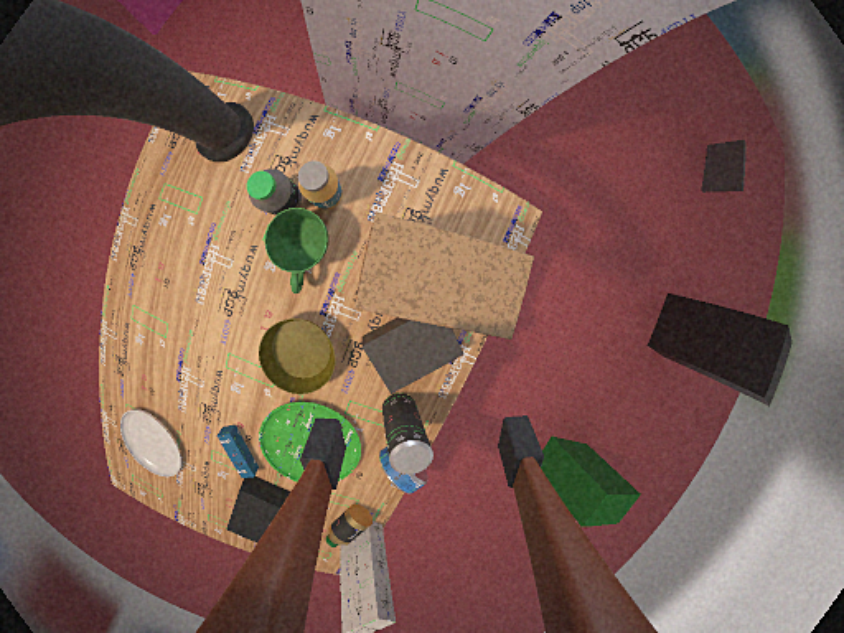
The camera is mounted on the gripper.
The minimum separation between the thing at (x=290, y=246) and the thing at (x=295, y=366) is 3.2 cm.
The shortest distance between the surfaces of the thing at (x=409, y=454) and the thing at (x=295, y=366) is 9.2 cm.
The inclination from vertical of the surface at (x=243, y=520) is 90°.
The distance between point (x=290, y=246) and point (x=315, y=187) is 13.4 cm.
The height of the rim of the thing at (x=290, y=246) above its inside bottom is 5.9 cm.
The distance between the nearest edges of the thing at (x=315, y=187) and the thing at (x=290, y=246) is 1.0 cm.
